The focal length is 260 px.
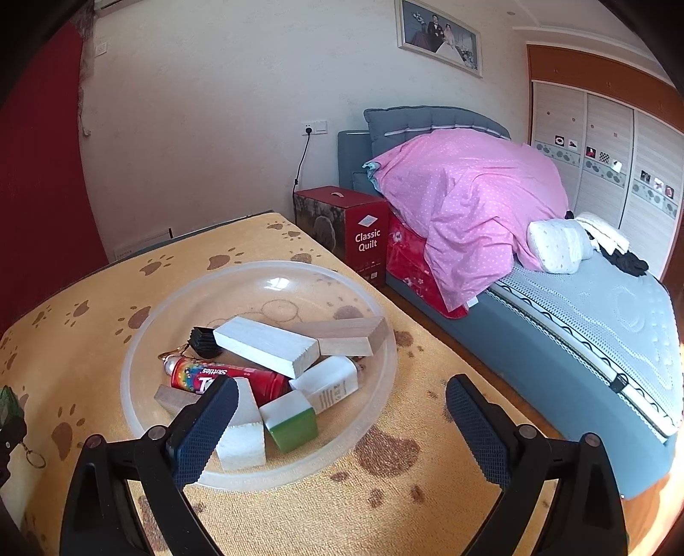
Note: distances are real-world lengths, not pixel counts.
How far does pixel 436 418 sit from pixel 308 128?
165.9 cm

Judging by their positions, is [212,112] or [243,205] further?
[243,205]

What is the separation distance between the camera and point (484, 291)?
3.170ft

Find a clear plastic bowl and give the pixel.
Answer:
[376, 308]

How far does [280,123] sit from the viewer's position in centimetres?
125.0

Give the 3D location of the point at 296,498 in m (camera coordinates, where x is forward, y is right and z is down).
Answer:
(0.127, -0.029, 0.121)

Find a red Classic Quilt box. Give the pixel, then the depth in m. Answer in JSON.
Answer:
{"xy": [355, 231], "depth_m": 1.221}

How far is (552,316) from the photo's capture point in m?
0.729

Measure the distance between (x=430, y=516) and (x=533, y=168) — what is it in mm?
1757

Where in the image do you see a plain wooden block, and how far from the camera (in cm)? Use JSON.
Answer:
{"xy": [342, 336], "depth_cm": 17.2}

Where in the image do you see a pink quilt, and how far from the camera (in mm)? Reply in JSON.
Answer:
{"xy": [470, 193], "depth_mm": 888}

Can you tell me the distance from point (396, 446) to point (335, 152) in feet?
5.627

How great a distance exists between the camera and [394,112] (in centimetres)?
129.3

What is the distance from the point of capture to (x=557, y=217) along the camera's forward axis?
104.8cm

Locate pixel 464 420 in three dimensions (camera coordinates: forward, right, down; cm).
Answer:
(8.9, 4.8, 4.7)

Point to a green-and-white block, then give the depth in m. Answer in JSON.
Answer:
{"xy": [291, 421], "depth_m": 0.134}

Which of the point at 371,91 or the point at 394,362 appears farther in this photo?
the point at 371,91

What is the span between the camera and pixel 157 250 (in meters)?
0.395

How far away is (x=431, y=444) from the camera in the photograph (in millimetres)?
156

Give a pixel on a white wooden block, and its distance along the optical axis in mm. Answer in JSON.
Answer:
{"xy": [265, 347], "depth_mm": 178}

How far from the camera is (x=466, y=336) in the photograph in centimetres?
110.1

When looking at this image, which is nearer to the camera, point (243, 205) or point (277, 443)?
point (277, 443)

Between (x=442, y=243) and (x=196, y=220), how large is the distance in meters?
1.313
